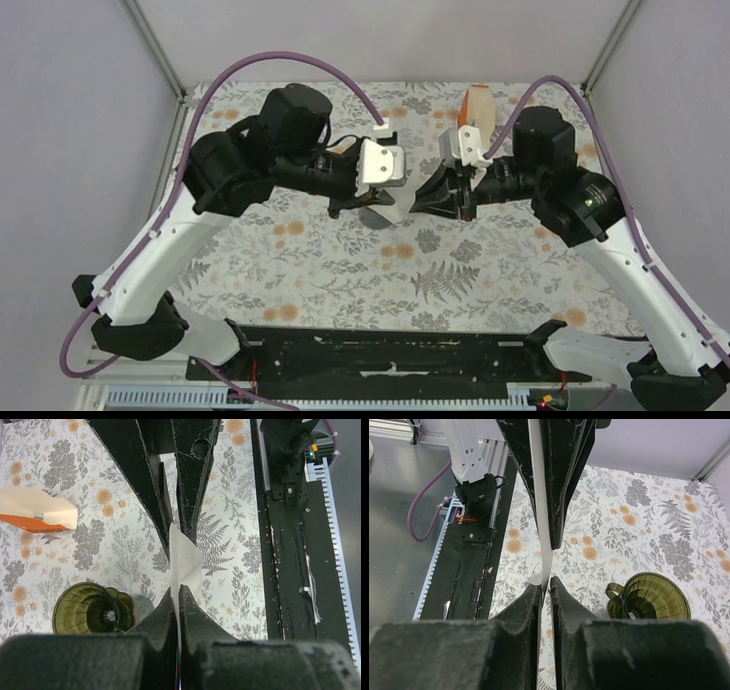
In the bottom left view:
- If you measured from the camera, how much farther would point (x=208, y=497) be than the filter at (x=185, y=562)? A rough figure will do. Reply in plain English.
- Approximately 415 millimeters.
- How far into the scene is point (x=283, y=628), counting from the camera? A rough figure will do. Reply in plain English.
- It's about 474 millimeters away.
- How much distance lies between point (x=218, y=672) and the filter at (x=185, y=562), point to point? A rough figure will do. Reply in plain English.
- Best guess: 113 millimeters.
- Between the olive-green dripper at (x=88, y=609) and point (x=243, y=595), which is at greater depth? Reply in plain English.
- Point (x=243, y=595) is the more distant one.
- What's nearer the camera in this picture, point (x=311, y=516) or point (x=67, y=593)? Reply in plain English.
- The closer one is point (x=67, y=593).
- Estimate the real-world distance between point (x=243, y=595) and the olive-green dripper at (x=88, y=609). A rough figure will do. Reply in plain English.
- Straight line: 297 millimeters.
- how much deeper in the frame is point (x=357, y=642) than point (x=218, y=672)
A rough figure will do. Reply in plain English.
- Around 411 millimeters, I think.
